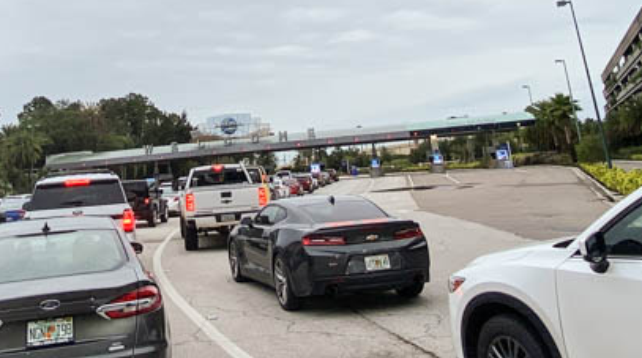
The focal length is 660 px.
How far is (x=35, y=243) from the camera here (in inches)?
213

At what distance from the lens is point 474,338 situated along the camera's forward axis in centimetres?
459

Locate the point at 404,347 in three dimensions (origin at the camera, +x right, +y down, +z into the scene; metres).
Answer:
(0.86, 1.73, 6.56)

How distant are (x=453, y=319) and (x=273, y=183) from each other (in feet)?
121

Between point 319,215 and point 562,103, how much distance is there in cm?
6482

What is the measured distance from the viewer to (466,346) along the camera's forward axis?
4.61 metres

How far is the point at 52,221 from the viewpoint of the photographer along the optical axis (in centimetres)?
581

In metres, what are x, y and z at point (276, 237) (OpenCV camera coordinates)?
(-0.58, 0.83, 9.15)

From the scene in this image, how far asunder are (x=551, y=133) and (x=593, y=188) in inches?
1814

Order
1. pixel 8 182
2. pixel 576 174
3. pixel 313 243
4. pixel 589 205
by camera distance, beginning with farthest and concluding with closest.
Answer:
pixel 8 182, pixel 576 174, pixel 589 205, pixel 313 243

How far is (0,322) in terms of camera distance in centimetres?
422

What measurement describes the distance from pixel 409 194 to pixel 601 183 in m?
10.8

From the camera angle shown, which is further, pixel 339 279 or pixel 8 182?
pixel 8 182

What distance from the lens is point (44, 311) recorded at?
14.1 ft

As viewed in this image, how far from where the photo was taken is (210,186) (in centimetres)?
1726

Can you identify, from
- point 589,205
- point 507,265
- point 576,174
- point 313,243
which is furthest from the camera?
point 576,174

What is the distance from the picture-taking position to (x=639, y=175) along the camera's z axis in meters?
24.0

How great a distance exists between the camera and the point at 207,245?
1850cm

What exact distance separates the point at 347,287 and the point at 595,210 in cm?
1540

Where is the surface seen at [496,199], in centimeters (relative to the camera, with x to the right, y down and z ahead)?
(784, 95, 2889)

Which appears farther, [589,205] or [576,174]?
[576,174]

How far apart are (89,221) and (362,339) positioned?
2.98 meters

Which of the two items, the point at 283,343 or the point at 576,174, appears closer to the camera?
the point at 283,343
